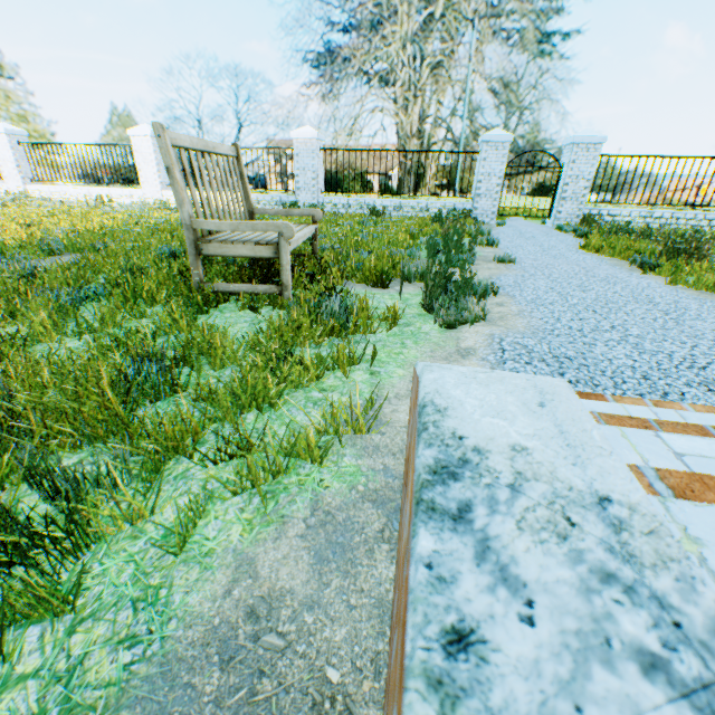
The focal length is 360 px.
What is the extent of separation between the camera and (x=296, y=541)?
1.17 metres

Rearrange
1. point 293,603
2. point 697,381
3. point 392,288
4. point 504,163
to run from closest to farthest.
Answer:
point 293,603
point 697,381
point 392,288
point 504,163

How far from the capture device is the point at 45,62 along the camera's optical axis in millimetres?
42656

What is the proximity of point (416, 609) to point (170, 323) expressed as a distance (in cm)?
276

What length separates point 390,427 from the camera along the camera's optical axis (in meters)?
1.74

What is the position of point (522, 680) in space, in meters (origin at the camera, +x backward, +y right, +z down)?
(-0.25, 0.12, 0.23)

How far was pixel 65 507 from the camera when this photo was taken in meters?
1.04

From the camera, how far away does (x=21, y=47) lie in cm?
4131

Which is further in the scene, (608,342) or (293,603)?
(608,342)

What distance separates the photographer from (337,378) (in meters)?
2.16

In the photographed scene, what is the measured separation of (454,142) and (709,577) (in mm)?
67958

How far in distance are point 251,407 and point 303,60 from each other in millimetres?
65756

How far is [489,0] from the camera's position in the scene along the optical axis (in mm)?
47156

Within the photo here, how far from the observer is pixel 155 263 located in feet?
13.2

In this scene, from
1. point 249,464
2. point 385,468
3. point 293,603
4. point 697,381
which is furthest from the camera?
point 697,381

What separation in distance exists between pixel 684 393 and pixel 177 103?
65775 mm

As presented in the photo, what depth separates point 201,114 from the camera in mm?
51531

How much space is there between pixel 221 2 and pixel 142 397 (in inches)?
2563

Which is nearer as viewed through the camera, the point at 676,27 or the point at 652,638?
the point at 652,638

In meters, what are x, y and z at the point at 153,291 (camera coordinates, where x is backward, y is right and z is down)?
(-3.19, -1.82, -0.59)

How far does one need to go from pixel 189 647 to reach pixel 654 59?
71.5m

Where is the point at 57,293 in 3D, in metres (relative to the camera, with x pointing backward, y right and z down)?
(-2.84, -2.38, -0.51)

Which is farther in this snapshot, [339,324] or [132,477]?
[339,324]
